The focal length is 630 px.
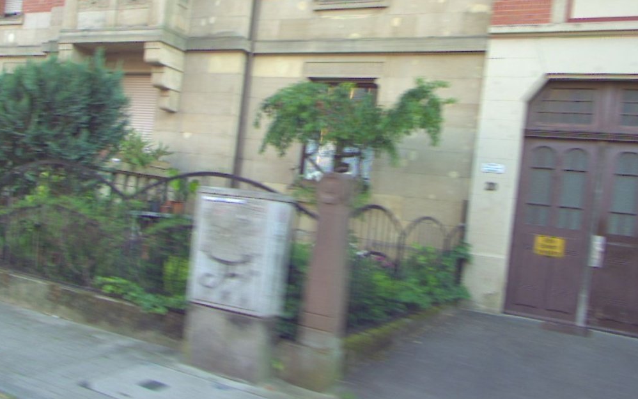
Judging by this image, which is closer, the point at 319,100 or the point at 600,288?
the point at 319,100

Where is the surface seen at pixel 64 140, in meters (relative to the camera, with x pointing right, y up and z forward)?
(-2.82, 0.64, 6.73)

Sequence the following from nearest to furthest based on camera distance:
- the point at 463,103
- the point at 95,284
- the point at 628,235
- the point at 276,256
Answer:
the point at 276,256
the point at 95,284
the point at 628,235
the point at 463,103

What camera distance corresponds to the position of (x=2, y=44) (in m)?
15.6

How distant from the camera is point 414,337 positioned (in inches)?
303

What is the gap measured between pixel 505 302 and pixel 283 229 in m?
6.50

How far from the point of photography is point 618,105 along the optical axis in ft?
33.4

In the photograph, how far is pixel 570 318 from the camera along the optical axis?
10.3 meters

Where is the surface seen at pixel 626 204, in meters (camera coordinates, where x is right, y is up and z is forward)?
(4.58, -0.07, 10.11)

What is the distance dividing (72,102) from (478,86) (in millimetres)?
6908

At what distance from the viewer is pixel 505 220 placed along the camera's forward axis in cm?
1050

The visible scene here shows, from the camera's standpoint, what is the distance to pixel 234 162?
1257 centimetres

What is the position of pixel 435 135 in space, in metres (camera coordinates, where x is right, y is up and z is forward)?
(1.67, 0.91, 9.51)

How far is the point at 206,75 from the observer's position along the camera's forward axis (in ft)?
41.7

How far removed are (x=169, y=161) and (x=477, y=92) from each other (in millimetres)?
6179

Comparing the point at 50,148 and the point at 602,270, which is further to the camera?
the point at 602,270

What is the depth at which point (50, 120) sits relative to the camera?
661 cm

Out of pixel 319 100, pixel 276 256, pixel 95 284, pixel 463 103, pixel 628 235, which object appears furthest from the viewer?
pixel 463 103

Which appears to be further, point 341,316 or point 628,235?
point 628,235

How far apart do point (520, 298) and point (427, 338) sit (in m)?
3.38

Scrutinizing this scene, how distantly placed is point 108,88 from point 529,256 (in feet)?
23.2

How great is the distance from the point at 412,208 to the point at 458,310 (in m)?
1.91

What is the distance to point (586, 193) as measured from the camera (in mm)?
10298
